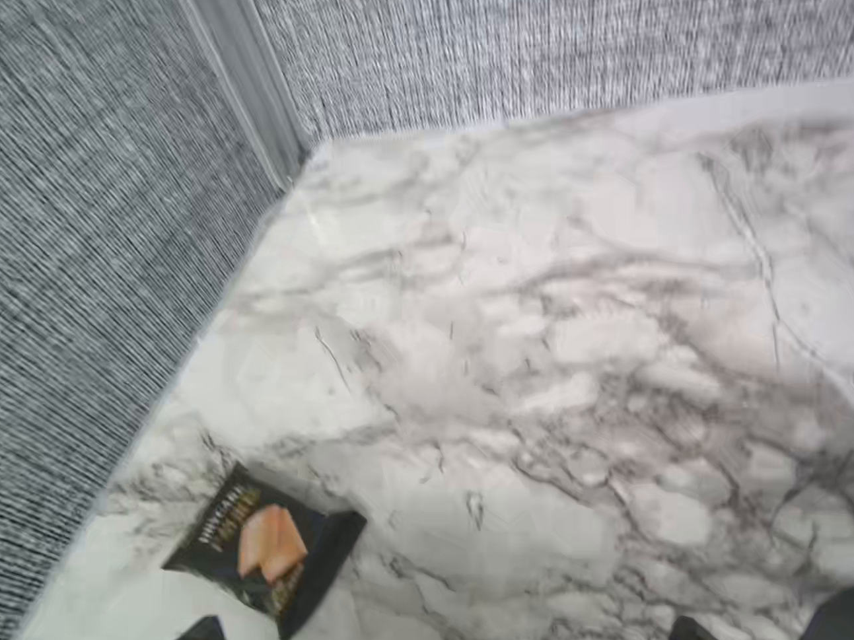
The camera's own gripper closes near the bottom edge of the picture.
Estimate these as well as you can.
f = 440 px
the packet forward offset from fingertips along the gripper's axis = 2.7 in
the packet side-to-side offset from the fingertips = 2.6 in left
